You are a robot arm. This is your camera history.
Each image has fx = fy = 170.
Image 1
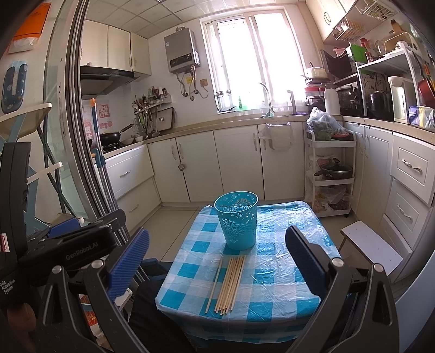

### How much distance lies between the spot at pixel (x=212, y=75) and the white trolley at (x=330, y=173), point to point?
1.59 m.

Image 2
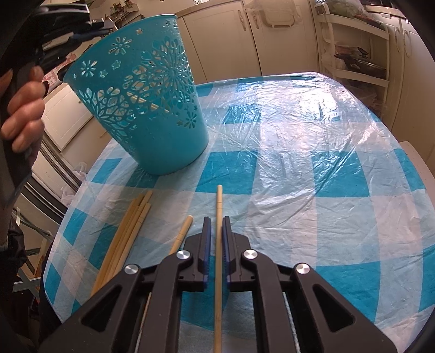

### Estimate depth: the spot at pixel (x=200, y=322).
0.08 m.

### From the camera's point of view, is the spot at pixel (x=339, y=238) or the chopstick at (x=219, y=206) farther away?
The chopstick at (x=219, y=206).

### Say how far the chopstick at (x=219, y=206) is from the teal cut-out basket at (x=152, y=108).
0.10 m.

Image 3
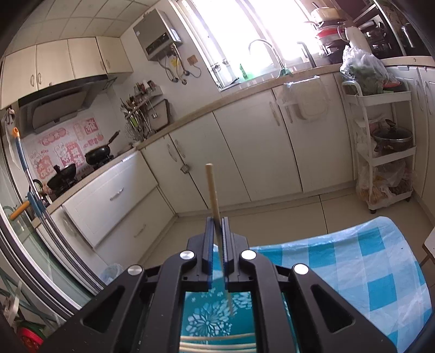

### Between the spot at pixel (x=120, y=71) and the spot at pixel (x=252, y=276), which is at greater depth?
The spot at pixel (x=120, y=71).

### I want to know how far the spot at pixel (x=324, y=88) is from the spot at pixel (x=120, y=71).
1.85 m.

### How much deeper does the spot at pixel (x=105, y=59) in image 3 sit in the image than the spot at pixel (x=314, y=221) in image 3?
0.24 m.

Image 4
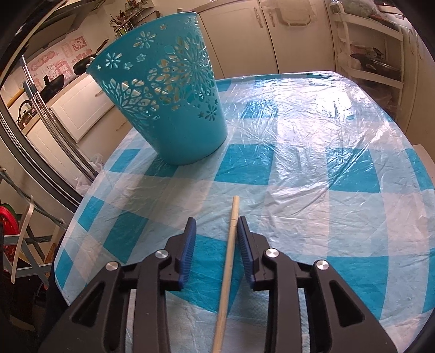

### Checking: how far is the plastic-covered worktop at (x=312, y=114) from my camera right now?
0.18 m.

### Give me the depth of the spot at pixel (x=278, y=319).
0.04 m.

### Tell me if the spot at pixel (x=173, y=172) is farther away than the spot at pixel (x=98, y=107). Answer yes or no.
No.

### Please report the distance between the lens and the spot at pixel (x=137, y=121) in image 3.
1.59 m.

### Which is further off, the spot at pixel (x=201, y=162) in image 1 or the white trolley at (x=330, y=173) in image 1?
The spot at pixel (x=201, y=162) in image 1.

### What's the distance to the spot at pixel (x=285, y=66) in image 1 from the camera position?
1.44 m.

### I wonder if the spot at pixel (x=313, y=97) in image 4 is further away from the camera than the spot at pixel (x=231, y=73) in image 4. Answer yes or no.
No.

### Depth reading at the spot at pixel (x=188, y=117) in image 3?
1.00 m.

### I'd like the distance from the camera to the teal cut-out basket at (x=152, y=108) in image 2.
0.13 m.

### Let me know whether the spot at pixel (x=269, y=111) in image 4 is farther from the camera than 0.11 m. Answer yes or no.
Yes.

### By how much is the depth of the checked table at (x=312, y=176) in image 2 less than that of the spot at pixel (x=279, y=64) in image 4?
0.64 m.

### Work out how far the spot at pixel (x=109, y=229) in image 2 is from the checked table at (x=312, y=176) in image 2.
0.22 m.

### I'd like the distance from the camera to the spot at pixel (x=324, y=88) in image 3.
0.56 m.

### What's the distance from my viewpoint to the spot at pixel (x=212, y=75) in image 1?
1.64 m.

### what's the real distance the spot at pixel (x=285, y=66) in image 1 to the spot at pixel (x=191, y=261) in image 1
2.01 m.

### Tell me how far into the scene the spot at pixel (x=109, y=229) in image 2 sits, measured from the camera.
0.16 m.

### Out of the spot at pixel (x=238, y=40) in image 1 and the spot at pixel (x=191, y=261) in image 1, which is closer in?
The spot at pixel (x=191, y=261) in image 1.

